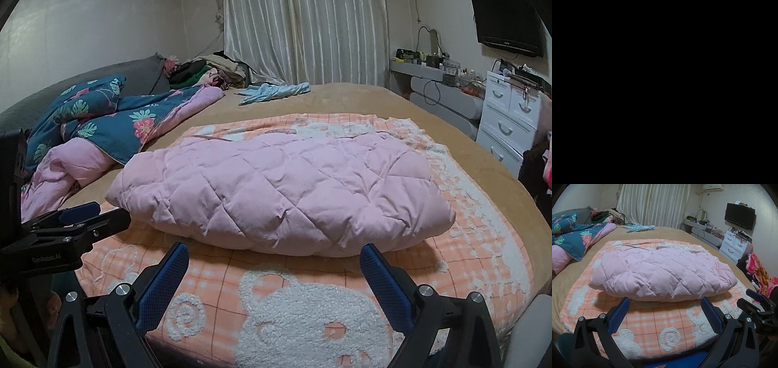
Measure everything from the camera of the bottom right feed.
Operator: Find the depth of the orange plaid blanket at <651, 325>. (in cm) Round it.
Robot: 22 centimeters
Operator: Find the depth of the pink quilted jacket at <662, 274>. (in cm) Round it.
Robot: 25 centimeters
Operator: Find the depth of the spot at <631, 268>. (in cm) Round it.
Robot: 27 centimeters
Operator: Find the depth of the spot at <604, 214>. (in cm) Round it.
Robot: 129 centimeters
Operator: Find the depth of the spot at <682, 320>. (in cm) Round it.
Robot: 25 centimeters
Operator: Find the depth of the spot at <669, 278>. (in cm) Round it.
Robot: 25 centimeters
